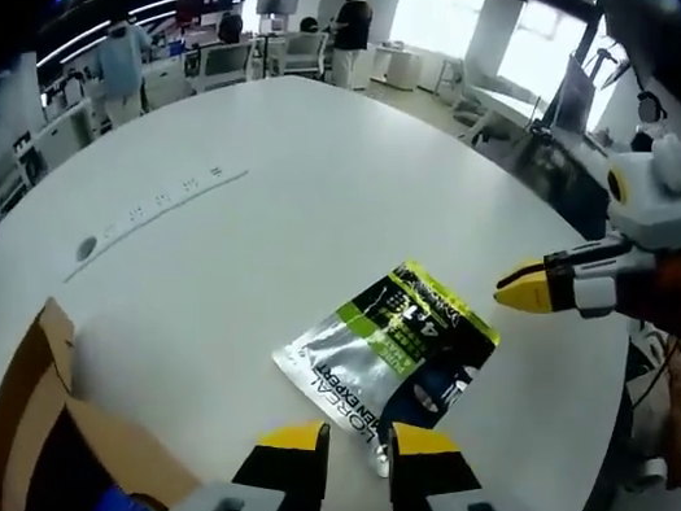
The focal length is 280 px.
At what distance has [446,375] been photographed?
190 millimetres

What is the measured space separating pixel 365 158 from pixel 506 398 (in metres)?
0.37

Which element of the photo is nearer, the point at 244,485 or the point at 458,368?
the point at 244,485

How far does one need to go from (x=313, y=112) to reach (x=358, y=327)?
1.623 ft

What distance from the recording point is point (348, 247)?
0.895 feet

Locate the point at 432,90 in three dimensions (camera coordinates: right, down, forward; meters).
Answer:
(1.393, -2.734, 3.656)

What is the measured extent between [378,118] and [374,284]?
1.484ft

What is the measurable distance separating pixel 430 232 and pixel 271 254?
0.18 m

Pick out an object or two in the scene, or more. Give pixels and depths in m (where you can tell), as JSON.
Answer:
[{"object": "cardboard box", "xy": [42, 414]}, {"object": "green-and-silver pouch", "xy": [388, 352], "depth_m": 0.200}, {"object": "table", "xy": [256, 154], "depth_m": 0.385}]

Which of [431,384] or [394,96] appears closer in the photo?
[431,384]

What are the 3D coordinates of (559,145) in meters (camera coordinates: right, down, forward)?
(0.524, -0.301, 0.475)

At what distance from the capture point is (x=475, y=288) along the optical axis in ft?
0.84

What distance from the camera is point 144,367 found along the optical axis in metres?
0.17

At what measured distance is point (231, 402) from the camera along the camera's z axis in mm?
163

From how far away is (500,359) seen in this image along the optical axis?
20.3cm

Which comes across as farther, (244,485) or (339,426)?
(339,426)

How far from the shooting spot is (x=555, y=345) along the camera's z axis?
8.57 inches

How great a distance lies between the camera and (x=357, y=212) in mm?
311
